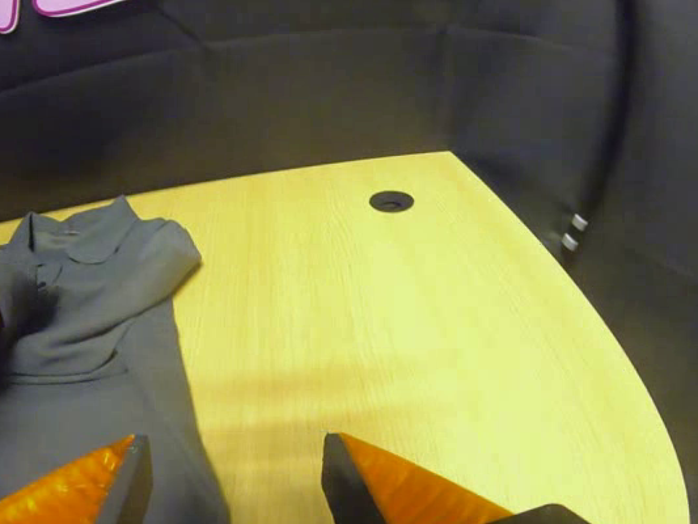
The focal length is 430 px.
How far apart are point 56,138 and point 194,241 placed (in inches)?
10.54

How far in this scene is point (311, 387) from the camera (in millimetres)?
299

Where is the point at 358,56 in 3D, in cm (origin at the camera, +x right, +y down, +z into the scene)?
(2.9, -29.4, 48.3)

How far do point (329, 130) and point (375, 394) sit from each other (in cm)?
42.3

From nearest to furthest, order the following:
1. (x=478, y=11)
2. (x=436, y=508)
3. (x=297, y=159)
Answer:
(x=436, y=508), (x=478, y=11), (x=297, y=159)

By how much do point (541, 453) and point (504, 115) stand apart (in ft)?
1.72

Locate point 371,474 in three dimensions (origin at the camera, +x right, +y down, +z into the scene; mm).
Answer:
(11, 74, 116)

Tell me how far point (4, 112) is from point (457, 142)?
664 millimetres

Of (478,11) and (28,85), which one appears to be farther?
(478,11)

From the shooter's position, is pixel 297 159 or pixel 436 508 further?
pixel 297 159

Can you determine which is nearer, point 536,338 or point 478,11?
point 536,338

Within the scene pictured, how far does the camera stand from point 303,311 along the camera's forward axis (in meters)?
0.37

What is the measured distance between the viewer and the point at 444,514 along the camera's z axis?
0.303 ft

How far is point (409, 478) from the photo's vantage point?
114 millimetres

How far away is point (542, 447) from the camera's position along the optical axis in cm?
25.0

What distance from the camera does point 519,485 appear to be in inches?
8.96

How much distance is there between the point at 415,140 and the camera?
61.6cm

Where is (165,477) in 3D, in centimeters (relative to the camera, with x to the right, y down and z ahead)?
(-10.8, 16.1, 22.0)

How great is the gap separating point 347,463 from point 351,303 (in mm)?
252

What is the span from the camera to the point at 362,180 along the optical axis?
22.46 inches

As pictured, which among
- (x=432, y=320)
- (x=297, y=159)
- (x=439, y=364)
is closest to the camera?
(x=439, y=364)

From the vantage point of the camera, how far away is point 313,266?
1.379 feet

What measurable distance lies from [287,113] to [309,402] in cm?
42.1
